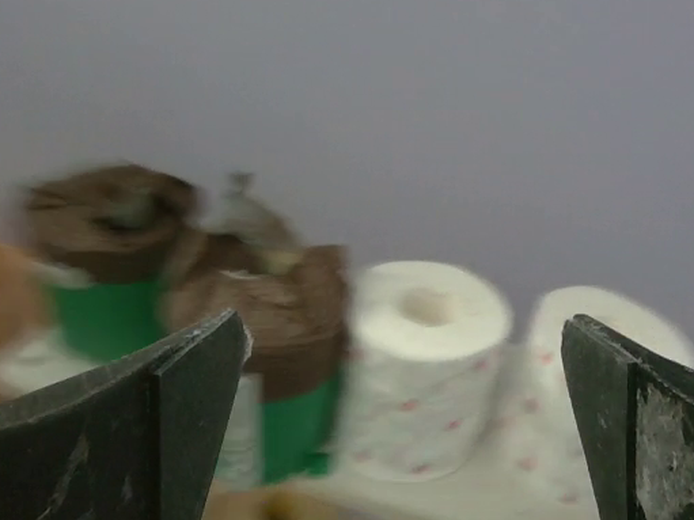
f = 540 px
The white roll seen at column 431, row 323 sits 19 centimeters from the gripper's fingertips.
